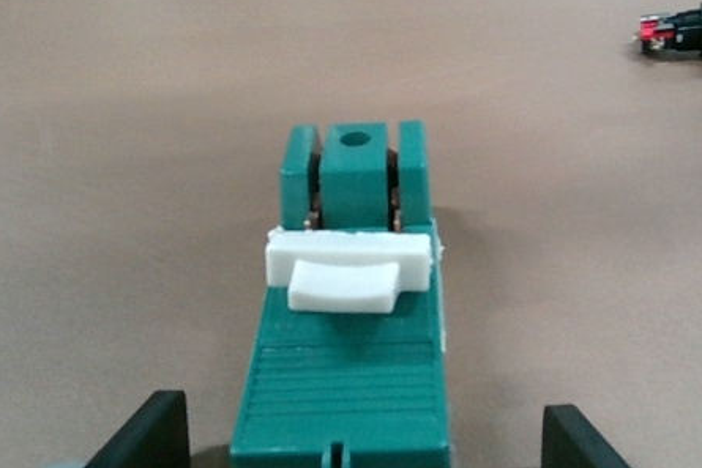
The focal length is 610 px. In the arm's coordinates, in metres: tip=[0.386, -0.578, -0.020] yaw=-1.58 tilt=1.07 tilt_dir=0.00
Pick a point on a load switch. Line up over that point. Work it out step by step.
Load switch: pixel (351, 356)
Where the gripper would land: (367, 429)
Error right in the image ≈ 0.000 m
Error up in the image ≈ -0.011 m (measured parallel to the ground, though from here the point appears above the landing spot)
Image right, in the arm's axes = (cos(yaw), sin(yaw)) = (cos(-1.58), sin(-1.58)) = (-0.009, -1.000)
Image up, in the arm's axes = (-sin(yaw), cos(yaw)) = (1.000, -0.009)
Move = error right * image right + error up * image up = 0.000 * (-0.009, -1.000) + (-0.011) * (1.000, -0.009) = (-0.011, 0.000) m
Target = tip + move = (0.386, -0.578) + (-0.011, 0.000) = (0.375, -0.578) m
Distance to move = sqrt((-0.011)^2 + 0.000^2) = 0.011 m
Lined up already (within 0.02 m)? 0.011 < 0.02, so yes
